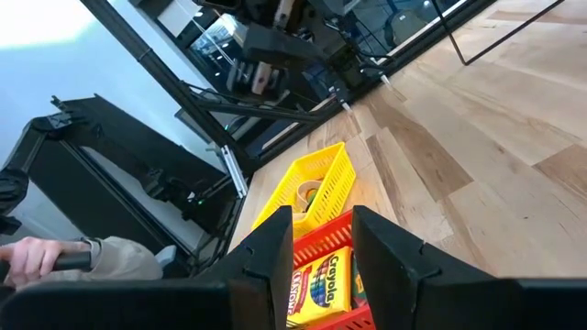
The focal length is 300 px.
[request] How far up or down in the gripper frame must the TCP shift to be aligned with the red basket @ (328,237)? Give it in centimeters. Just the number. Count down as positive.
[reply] 12.3
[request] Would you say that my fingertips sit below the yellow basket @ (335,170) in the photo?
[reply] yes
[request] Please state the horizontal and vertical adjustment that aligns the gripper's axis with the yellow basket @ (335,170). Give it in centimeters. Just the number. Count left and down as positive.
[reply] [-3.6, 9.2]
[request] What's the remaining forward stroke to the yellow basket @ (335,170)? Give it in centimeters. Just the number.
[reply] 28.4
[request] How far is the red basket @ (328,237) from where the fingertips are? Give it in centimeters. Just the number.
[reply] 21.0
